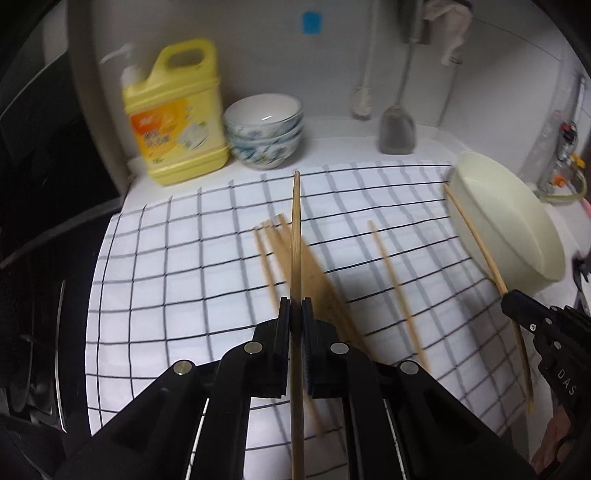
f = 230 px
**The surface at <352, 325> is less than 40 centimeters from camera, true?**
yes

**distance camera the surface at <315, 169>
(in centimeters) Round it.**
32

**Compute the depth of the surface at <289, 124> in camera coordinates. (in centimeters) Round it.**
28

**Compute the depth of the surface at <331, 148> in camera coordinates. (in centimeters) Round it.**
40

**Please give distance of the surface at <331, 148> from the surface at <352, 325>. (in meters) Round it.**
0.32

